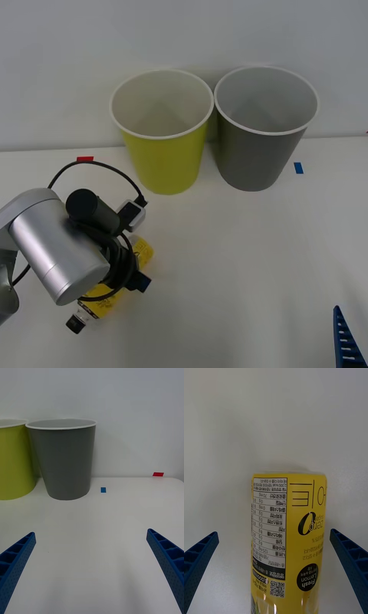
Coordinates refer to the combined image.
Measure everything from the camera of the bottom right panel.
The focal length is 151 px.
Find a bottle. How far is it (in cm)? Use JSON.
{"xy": [287, 541], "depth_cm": 10.6}
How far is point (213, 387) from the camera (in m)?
0.162
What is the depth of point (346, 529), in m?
0.151
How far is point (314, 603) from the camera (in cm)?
12.1
